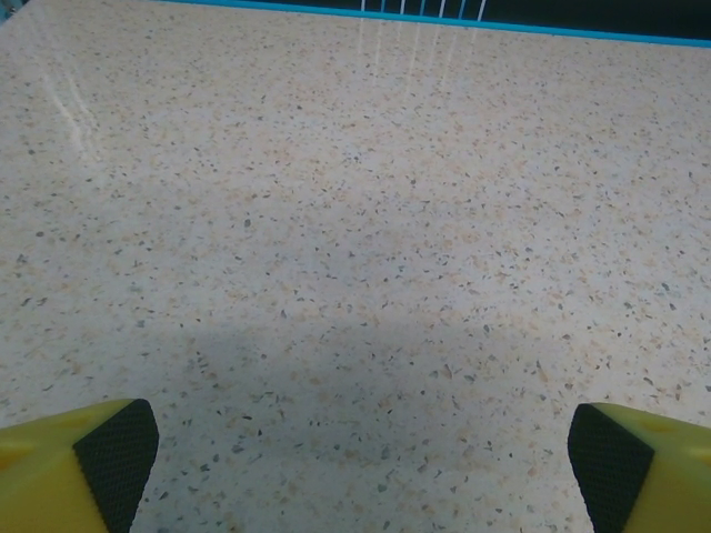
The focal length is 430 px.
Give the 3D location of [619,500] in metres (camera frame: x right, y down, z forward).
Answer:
(0.047, 0.042, 0.077)

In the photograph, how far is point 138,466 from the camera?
8.9 centimetres

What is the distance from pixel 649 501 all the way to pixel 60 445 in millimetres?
97

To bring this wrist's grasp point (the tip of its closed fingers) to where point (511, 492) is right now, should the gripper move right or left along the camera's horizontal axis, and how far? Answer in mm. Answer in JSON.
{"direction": "right", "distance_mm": 54}

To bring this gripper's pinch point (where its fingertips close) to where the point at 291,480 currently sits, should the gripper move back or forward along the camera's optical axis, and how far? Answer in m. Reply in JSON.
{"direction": "forward", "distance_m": 0.058}

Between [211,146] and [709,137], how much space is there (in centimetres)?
33.3

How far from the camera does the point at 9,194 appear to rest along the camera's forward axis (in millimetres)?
225

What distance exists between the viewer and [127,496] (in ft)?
0.28

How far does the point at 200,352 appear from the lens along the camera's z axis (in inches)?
7.02

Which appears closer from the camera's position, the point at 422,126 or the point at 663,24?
the point at 422,126

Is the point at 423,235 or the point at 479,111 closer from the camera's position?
the point at 423,235

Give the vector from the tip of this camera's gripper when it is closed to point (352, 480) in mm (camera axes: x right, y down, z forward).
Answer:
(-2, 42, 59)

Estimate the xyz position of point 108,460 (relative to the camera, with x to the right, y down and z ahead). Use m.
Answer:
(-0.046, 0.036, 0.079)

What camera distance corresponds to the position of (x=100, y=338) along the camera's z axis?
7.07 inches

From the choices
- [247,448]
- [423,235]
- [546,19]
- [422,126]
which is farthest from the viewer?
[546,19]

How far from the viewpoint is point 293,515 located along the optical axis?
0.14 meters

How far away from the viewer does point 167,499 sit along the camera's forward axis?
145 millimetres

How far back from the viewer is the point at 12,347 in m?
0.17

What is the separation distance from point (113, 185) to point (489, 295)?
0.20 m

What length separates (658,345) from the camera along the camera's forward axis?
0.632ft

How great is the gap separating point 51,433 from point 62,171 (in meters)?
0.21

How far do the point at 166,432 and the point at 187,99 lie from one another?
0.22m

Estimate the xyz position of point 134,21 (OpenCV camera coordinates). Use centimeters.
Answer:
(-17.9, -19.9, 34.8)

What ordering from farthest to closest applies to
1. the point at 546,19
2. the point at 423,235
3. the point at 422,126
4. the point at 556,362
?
1. the point at 546,19
2. the point at 422,126
3. the point at 423,235
4. the point at 556,362

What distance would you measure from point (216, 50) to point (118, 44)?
73 mm

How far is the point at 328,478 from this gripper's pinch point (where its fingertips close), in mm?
73

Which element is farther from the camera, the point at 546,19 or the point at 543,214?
the point at 546,19
